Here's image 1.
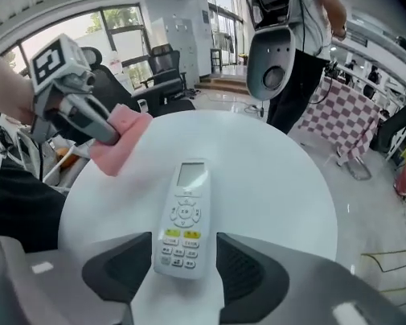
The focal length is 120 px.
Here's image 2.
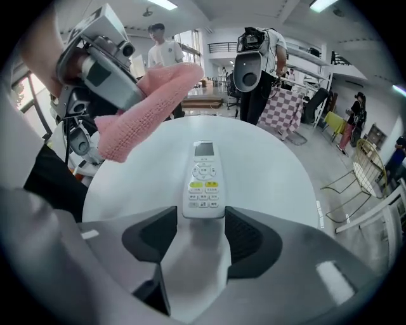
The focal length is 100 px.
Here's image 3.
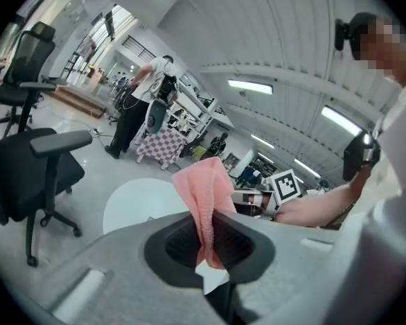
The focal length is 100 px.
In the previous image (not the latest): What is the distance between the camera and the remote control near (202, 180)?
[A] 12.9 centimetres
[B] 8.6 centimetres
A

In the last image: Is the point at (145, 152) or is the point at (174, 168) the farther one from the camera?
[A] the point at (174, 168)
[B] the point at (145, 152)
A

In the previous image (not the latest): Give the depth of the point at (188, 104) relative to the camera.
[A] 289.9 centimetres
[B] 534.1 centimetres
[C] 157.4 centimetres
A

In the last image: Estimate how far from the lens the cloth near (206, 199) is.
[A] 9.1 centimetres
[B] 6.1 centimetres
A

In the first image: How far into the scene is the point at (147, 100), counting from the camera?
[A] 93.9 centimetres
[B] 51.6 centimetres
B

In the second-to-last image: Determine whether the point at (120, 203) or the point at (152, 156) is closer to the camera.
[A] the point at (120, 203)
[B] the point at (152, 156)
A

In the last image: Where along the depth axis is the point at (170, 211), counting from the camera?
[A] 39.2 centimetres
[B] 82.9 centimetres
A

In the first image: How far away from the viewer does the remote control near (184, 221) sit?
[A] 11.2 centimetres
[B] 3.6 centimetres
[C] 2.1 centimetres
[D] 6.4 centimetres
A

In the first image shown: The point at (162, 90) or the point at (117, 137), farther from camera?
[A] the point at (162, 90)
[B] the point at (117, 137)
A

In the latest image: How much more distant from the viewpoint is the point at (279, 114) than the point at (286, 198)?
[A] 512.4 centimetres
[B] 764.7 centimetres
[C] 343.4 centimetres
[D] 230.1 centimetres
D

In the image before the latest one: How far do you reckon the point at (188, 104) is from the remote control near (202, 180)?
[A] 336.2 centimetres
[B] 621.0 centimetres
A

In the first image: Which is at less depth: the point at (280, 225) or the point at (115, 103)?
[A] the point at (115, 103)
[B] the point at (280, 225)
B

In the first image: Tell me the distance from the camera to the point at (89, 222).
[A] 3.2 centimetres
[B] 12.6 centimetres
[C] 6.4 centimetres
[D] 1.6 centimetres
B

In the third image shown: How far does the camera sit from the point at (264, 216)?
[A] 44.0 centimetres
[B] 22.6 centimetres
B

